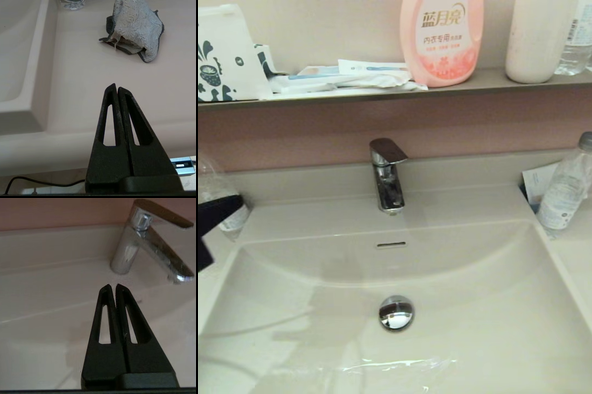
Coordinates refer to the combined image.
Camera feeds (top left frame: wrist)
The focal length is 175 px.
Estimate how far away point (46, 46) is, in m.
0.29
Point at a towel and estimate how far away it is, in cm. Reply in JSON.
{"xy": [135, 27], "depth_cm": 28.5}
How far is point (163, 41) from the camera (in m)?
0.35
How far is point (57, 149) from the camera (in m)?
0.23
